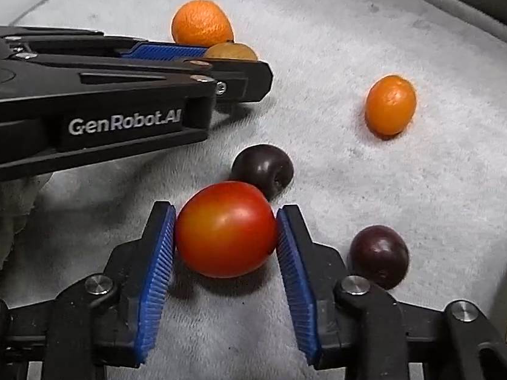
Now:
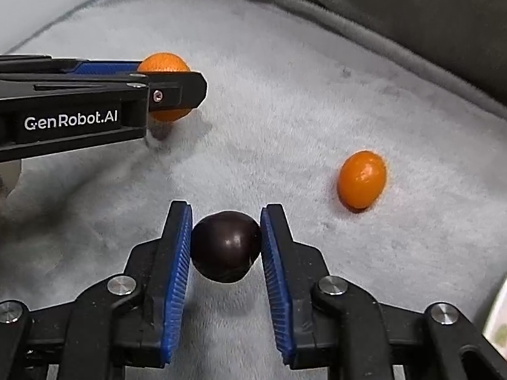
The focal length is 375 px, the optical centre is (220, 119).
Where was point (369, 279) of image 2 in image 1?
[398, 208]
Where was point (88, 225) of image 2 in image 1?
moved
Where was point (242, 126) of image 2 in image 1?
[267, 56]
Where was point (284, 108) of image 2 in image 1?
[310, 39]
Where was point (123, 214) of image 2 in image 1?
hidden
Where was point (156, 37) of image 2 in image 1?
out of view
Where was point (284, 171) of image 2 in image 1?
[309, 98]
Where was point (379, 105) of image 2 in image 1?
[408, 38]
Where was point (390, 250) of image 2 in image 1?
[421, 179]
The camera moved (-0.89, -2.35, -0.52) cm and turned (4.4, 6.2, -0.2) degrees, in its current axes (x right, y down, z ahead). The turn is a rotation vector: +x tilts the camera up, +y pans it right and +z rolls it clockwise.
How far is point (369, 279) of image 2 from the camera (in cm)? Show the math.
In image 1: (398, 208)
Lens distortion: too large to triangulate
Estimated depth ≈ 14.5 cm
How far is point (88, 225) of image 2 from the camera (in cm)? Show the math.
In image 1: it moved, so can't triangulate
Estimated depth ≈ 17.7 cm
